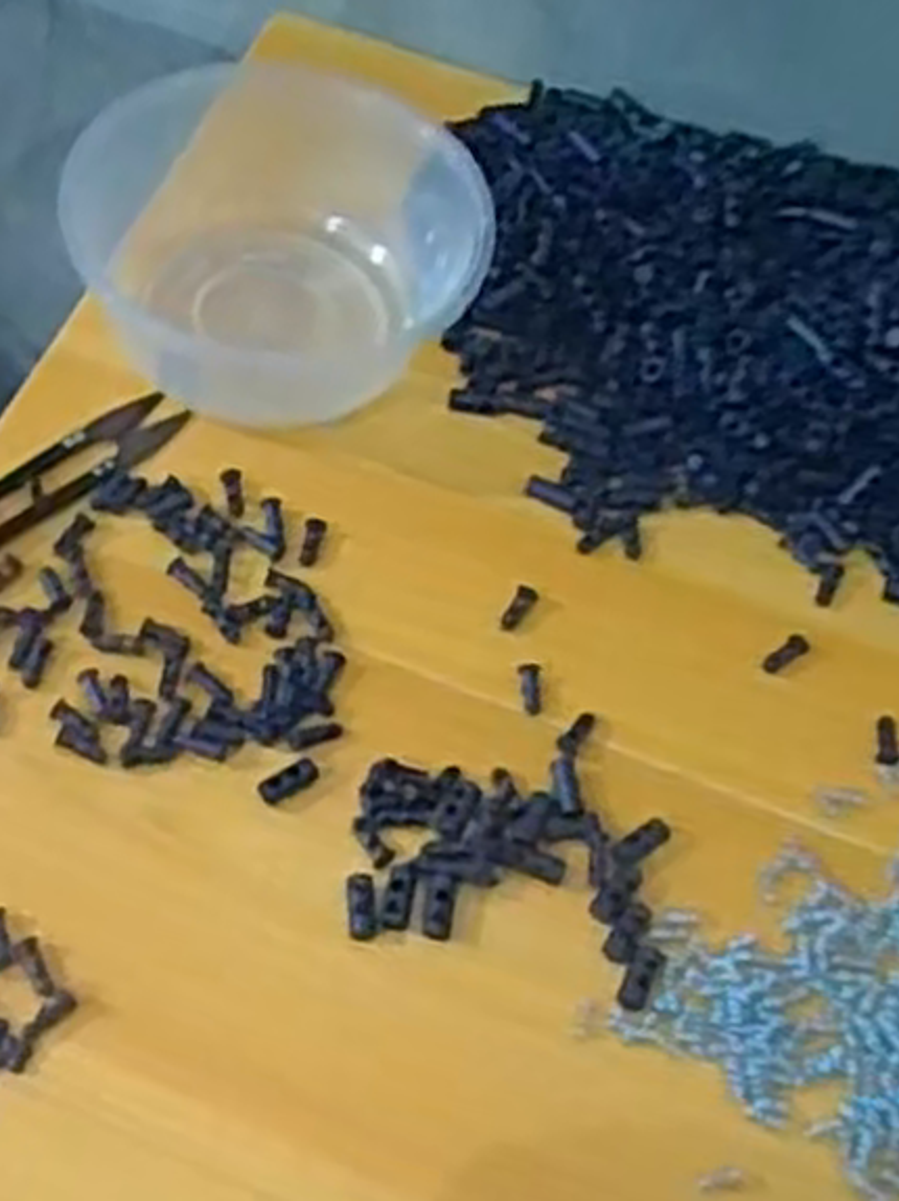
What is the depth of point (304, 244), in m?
0.537
